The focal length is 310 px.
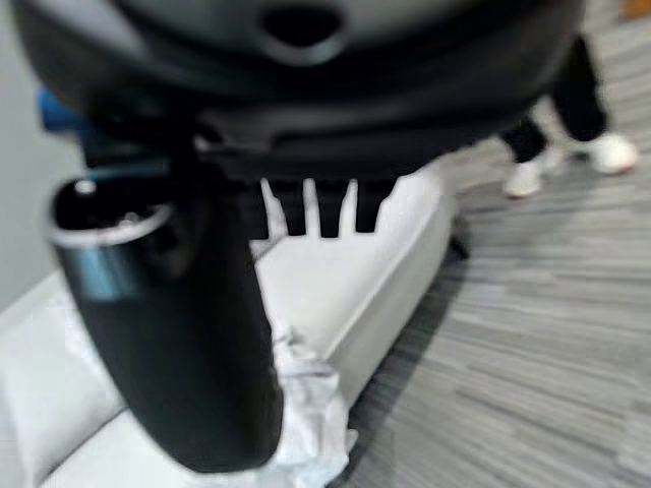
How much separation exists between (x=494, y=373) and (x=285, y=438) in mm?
568

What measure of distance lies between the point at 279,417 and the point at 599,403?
791 mm

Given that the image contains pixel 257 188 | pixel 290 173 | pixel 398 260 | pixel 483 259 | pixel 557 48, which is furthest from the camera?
pixel 483 259

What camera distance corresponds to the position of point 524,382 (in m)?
0.708

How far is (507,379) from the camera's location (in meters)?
0.732

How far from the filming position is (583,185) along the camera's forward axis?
0.989 metres

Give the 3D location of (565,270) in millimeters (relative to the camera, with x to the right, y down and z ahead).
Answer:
(652, 44, 833)

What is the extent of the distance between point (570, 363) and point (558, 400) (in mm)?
90

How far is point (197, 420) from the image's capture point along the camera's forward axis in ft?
0.228

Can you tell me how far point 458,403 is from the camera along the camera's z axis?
2.430ft

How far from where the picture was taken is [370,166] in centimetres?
6.6

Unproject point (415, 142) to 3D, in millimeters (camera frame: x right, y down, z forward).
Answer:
(17, -21, 58)

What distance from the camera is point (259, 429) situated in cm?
8.2

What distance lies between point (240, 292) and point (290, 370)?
45.4 centimetres

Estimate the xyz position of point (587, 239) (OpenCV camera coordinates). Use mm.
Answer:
(734, -42, 857)

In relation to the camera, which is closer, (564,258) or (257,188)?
(257,188)

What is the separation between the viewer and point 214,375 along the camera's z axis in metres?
0.065

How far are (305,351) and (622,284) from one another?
78.0 cm

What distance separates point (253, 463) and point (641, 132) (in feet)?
4.746

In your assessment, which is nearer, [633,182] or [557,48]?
[557,48]

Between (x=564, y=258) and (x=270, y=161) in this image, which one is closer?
(x=270, y=161)

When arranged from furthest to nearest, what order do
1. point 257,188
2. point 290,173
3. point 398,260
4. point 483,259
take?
point 483,259 > point 398,260 > point 257,188 > point 290,173

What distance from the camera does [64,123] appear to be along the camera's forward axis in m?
0.050
